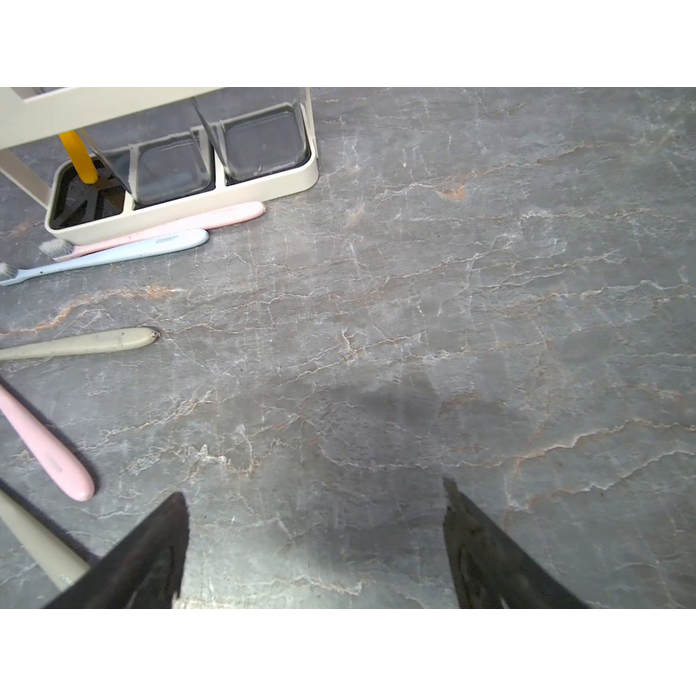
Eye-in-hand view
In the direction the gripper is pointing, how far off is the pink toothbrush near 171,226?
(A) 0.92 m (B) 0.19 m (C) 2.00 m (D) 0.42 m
B
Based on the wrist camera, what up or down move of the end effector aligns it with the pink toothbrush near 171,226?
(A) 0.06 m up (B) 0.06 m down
A
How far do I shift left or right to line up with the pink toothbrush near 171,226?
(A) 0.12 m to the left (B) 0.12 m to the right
A
